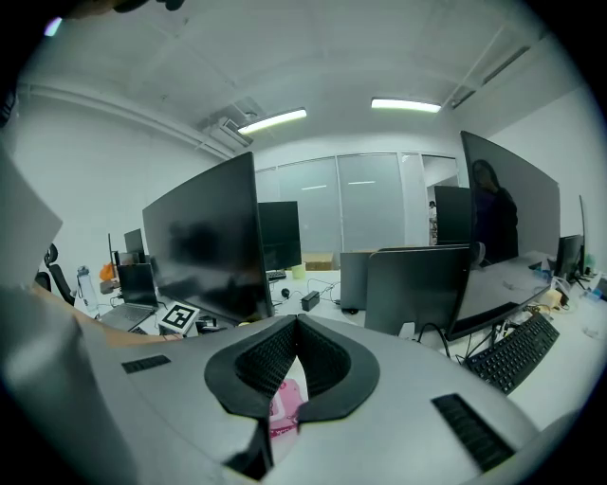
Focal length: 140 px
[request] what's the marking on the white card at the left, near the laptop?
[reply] black and white square fiducial-style pattern
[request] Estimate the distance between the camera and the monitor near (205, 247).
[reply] 0.9 feet.
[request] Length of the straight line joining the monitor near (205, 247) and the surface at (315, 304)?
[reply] 1.5 feet.
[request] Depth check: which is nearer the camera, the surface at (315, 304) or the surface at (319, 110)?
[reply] The surface at (315, 304).
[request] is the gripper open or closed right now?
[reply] The fingertips look like they're touching at the far end, so it's closed or very nearly so.
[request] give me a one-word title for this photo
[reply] Office
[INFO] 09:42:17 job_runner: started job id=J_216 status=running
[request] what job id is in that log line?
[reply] The job id is J_216.
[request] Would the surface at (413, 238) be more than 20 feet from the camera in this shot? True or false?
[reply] False.
